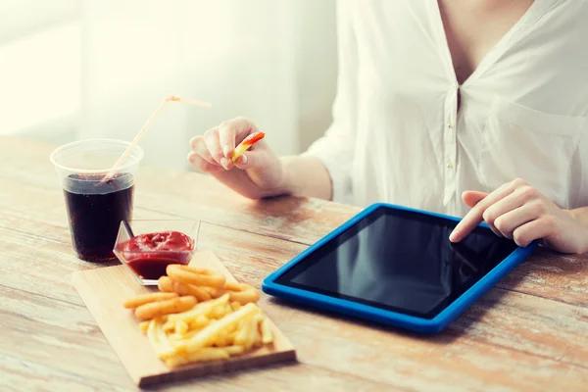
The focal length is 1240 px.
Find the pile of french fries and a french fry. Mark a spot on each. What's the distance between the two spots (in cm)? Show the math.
Pile of french fries: pixel (204, 329), depth: about 117.7 cm
French fry: pixel (220, 327), depth: about 116.8 cm
Difference in the image plane: about 1.6 cm
Depth difference = 117.7 - 116.8 = 0.9 cm
Straight-line distance = sqrt(difference in the image plane^2 + depth difference^2) = sqrt(1.6^2 + 0.9^2) = 1.8 cm
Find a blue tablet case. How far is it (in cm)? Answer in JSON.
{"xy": [381, 313], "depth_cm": 122.2}
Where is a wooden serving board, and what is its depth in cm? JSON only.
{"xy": [138, 344], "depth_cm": 118.3}
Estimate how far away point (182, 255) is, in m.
1.30
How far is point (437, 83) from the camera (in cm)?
169.3
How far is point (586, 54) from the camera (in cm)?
157.3
